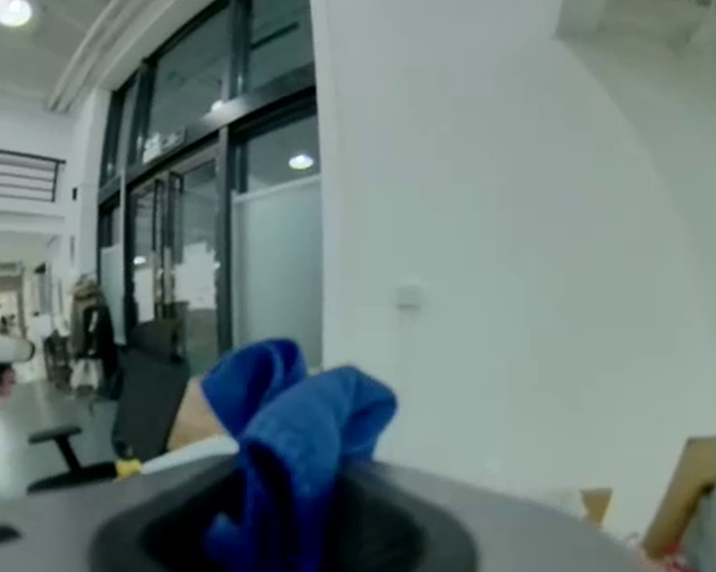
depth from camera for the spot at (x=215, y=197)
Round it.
Estimated at 1.97 m.
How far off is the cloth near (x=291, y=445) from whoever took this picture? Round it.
Depth: 0.08 m.
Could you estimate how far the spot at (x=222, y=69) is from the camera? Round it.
2.12 m, roughly.
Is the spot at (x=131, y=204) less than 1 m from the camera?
no
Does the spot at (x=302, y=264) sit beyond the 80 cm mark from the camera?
yes
